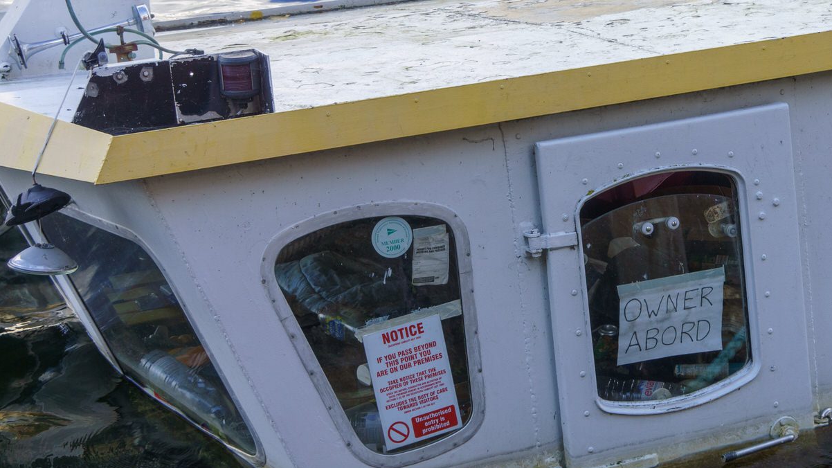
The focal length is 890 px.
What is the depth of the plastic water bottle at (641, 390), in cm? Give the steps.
Opposite edges: (597, 389), (685, 389)
Actual span ≈ 32.7 cm
Span in the image = 685 - 597 = 88 px
Distance = focal length · actual span / span in the image = 890 · 32.7 / 88 = 330.7 cm
